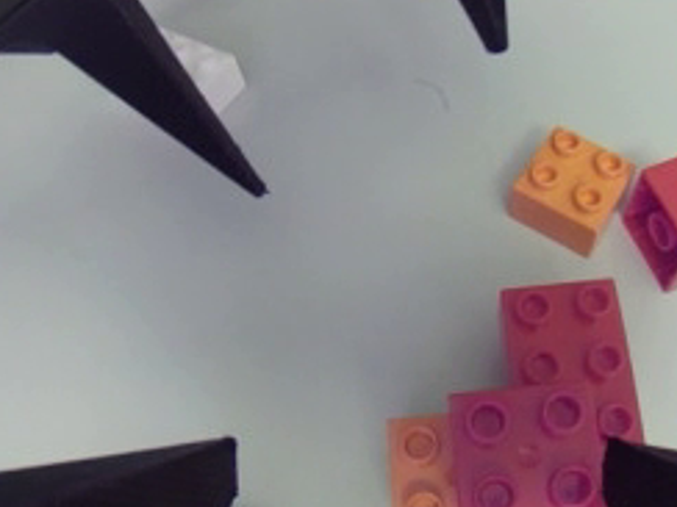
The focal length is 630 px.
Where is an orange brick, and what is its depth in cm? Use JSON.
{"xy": [567, 195], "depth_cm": 19.7}
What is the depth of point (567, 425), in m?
0.128
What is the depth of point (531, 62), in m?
0.246
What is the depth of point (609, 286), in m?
0.157
